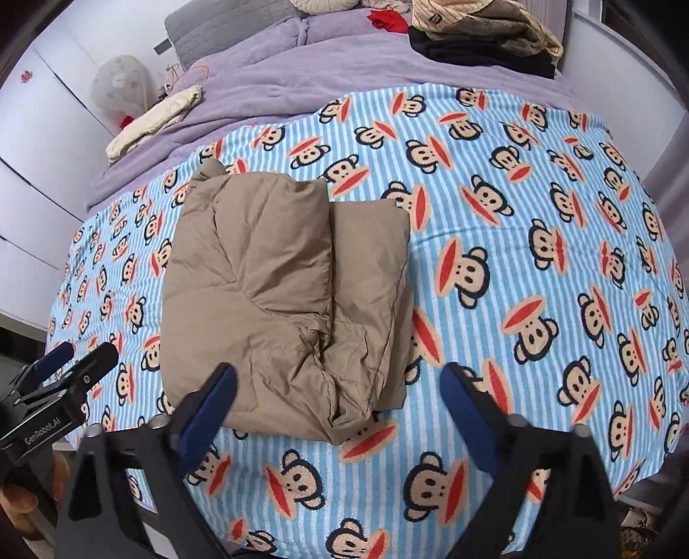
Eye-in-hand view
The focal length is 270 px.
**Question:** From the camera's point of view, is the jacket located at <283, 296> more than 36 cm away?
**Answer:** No.

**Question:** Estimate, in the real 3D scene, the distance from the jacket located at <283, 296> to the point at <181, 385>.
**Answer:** Approximately 14.2 cm.

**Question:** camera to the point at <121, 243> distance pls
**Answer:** It's 50.7 cm away.

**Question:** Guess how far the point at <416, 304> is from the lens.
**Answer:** 30.4 cm, roughly.

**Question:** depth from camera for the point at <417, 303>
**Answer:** I'd say 30.4 cm.

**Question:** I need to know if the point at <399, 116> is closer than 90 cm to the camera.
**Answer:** Yes.

